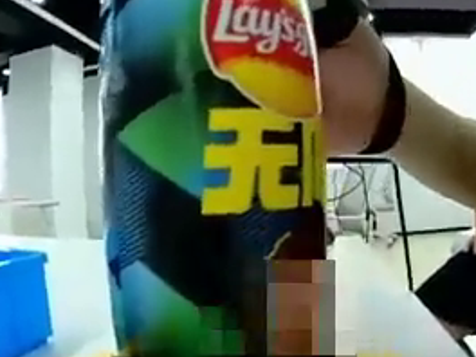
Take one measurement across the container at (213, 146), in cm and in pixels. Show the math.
Physical size ≈ 5.1 cm
Edge pixels: (107, 218), (321, 208)
Size in the image = √((321 - 107)² + (218 - 208)²) = 214 px
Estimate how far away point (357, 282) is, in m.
0.41
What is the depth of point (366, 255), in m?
0.55
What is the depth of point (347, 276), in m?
0.44
